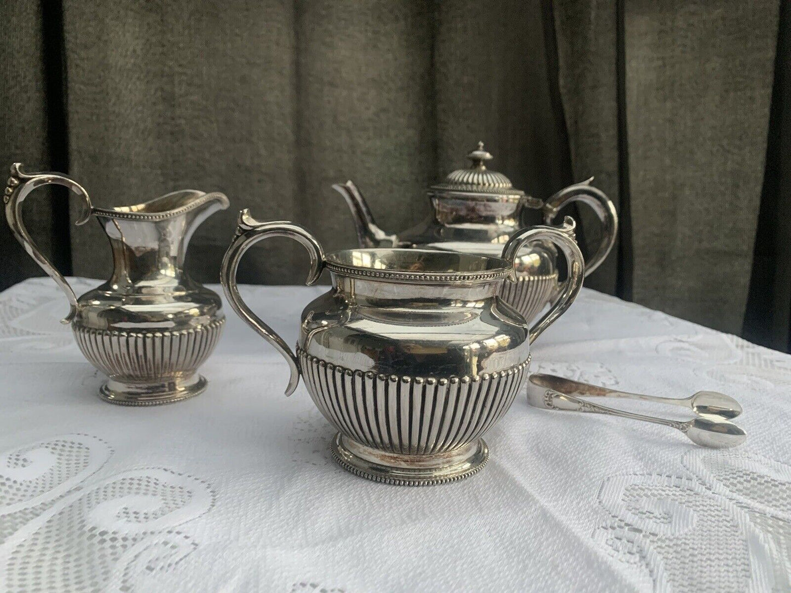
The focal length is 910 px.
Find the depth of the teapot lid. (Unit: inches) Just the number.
30.1

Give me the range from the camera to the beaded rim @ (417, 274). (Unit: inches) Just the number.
19.4

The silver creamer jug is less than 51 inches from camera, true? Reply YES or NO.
YES

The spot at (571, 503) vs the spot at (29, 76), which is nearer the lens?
spot at (571, 503)

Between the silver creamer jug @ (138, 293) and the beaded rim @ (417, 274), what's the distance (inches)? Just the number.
8.5

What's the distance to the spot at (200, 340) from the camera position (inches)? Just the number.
24.6

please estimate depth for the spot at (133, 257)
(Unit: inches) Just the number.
24.2

